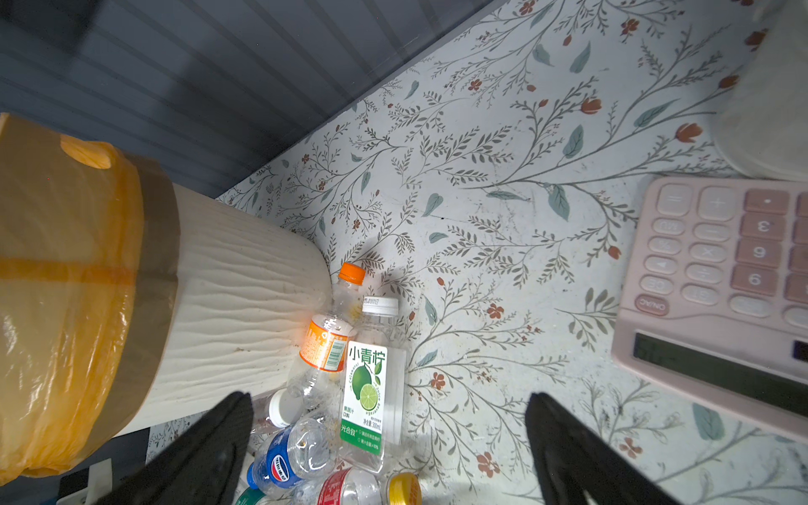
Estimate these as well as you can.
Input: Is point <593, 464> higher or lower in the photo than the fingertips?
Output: lower
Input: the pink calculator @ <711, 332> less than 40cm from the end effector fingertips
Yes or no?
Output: yes
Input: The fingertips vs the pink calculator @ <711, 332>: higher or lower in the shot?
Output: lower
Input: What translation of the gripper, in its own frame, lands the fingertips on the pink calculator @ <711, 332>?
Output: 20.5cm right, 3.8cm down, 7.3cm forward
